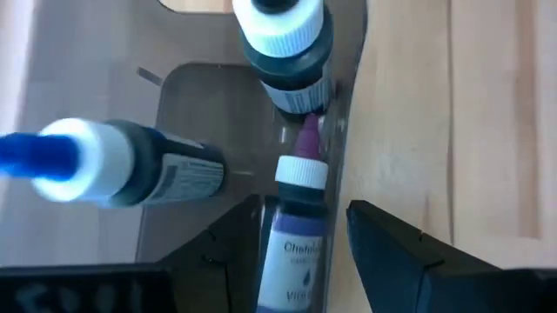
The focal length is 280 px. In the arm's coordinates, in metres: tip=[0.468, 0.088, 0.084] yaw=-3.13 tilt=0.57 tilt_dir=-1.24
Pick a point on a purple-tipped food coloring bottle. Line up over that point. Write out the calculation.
Purple-tipped food coloring bottle: pixel (299, 227)
Going straight down, the gripper lands at: (312, 209)
Offset right in the image ≈ -0.005 m
Offset up in the image ≈ -0.008 m
Image right, in the arm's axes = (cos(yaw), sin(yaw)) = (cos(-3.13), sin(-3.13)) = (-1.000, -0.012)
Image up, in the arm's axes = (-sin(yaw), cos(yaw)) = (0.012, -1.000)
Move = offset right × image right + offset up × image up = -0.005 × (-1.000, -0.012) + (-0.008) × (0.012, -1.000) = (0.005, 0.008) m
Target = tip + move = (0.468, 0.088) + (0.005, 0.008) = (0.473, 0.096) m
Distance to move = √(0.005² + 0.008²) = 0.009 m
Lined up to begin with (within 0.02 m)? 0.009 < 0.02, so yes
